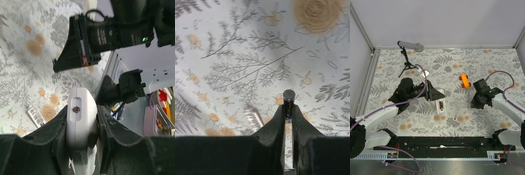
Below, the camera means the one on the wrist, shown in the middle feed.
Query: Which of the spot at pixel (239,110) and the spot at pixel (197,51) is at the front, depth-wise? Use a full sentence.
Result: In the depth comparison of the spot at pixel (239,110) and the spot at pixel (197,51), the closer one is the spot at pixel (197,51).
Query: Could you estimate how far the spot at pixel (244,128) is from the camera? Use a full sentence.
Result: The range from the camera to the spot at pixel (244,128) is 0.276 m.
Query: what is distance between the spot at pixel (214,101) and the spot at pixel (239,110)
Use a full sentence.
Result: Going straight from the spot at pixel (214,101) to the spot at pixel (239,110) covers 0.043 m.
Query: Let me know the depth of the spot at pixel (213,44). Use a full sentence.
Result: Along the camera's viewing axis, the spot at pixel (213,44) is 0.204 m out.
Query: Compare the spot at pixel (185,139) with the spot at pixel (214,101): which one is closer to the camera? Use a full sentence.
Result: Comparing the spot at pixel (185,139) with the spot at pixel (214,101), the nearer to the camera is the spot at pixel (185,139).
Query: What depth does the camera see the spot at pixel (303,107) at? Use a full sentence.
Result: The camera is separated from the spot at pixel (303,107) by 0.202 m.
